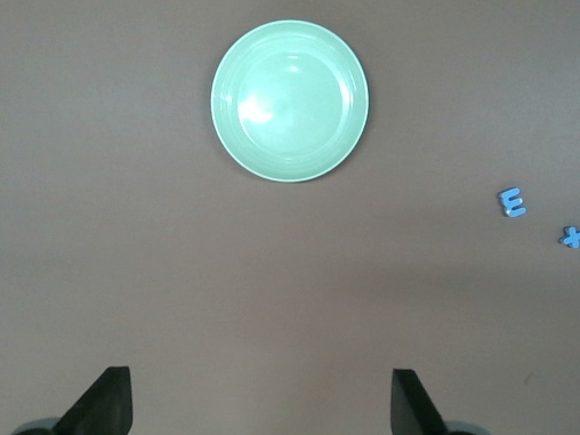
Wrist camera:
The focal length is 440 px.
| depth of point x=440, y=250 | 60.3 cm |
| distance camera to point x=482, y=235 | 59.8 cm |
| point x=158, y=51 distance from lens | 58.6 cm |
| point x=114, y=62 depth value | 59.0 cm |
